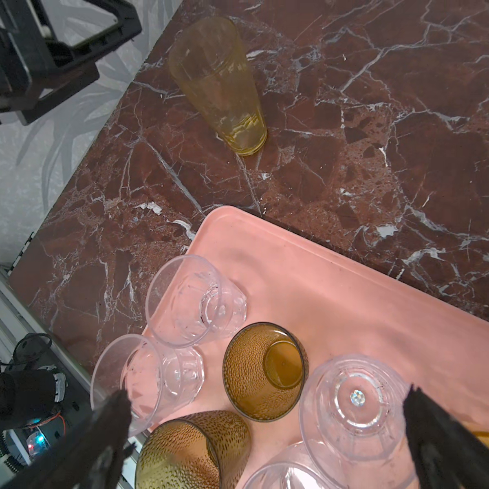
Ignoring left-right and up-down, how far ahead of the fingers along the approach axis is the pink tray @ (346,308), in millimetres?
Only counting the approach direction, the pink tray is forward of the fingertip plane by 179 mm.
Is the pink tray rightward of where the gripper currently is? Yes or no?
Yes.
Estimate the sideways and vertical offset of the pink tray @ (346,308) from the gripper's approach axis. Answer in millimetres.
Aligning the claw with the pink tray @ (346,308) in the end effector's frame takes 93 mm to the right and 105 mm down.
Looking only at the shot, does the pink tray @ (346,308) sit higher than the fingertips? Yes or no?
Yes.
